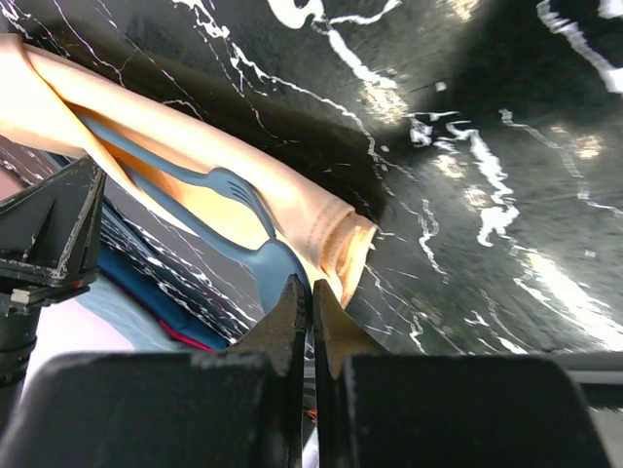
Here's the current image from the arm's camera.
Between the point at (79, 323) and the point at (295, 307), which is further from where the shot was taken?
The point at (79, 323)

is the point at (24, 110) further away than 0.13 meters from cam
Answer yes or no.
Yes

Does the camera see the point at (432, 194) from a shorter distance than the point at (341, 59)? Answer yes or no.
No

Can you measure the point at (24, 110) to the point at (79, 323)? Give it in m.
0.571 meters

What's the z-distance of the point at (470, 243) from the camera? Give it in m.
0.150 meters

